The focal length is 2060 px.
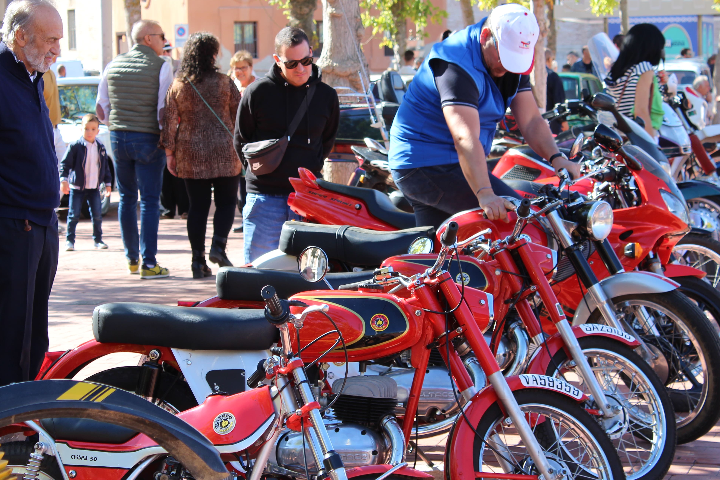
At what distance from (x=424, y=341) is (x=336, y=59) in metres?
15.8

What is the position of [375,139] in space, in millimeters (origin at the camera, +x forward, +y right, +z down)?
(22352, 172, -1096)

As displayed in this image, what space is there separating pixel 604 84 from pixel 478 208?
725cm

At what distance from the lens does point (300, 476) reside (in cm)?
650

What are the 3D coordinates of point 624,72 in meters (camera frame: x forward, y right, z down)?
(15.94, 2.05, -1.30)

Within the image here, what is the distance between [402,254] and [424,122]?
158 cm

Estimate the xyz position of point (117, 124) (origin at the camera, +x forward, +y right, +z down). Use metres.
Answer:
(16.96, -2.00, -0.95)

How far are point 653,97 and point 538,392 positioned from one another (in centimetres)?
974

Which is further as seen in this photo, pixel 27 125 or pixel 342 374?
pixel 27 125

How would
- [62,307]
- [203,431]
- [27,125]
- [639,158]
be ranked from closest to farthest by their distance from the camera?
[203,431]
[27,125]
[639,158]
[62,307]

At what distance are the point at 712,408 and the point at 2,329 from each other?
3117 mm

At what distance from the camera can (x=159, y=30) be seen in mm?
16814

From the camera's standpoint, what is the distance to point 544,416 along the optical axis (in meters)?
6.96

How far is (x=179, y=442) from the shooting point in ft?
16.6

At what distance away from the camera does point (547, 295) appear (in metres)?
8.10

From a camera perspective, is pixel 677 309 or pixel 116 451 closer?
pixel 116 451

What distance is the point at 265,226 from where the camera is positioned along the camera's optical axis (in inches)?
519

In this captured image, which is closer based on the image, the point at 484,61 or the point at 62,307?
the point at 484,61

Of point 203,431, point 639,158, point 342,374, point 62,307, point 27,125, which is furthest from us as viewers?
point 62,307

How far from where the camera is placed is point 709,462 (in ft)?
29.7

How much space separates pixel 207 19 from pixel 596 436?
7153 centimetres

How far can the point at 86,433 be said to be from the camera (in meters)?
6.02

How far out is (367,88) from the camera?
68.7 ft
